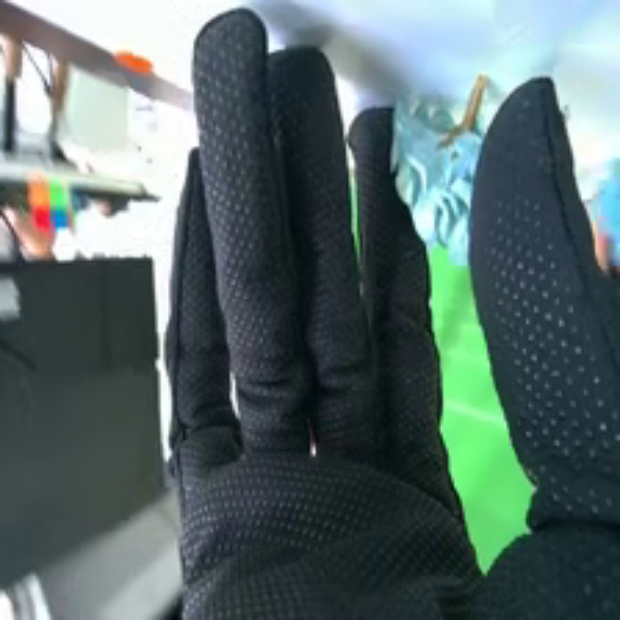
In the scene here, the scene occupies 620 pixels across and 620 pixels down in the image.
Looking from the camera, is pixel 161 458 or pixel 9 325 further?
pixel 161 458

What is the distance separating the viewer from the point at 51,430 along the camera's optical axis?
0.616m

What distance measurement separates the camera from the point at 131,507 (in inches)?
29.18

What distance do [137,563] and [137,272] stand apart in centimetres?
268.5

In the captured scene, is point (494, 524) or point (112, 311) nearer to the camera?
point (112, 311)

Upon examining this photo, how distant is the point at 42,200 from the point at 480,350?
4.571ft

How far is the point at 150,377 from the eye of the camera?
30.37 inches

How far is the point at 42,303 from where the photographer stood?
600 mm

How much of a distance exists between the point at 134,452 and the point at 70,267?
0.900 feet

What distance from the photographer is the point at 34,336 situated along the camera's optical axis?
0.592m

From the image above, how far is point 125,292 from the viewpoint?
2.358 feet

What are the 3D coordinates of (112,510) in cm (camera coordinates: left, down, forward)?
(45.9, 26.1, 70.8)

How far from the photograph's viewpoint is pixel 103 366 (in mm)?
686

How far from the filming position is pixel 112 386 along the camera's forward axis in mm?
702

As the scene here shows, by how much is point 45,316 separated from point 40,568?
0.910 feet

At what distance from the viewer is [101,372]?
26.90 inches

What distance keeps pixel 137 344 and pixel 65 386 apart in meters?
0.145

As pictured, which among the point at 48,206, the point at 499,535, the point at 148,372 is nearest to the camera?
the point at 48,206

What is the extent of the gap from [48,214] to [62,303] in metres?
0.123

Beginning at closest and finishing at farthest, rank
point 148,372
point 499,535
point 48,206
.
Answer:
point 48,206, point 148,372, point 499,535

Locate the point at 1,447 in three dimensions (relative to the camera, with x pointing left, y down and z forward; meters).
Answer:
(0.560, 0.141, 0.559)

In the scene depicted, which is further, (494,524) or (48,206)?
(494,524)

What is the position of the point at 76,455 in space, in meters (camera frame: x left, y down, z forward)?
(0.497, 0.174, 0.650)
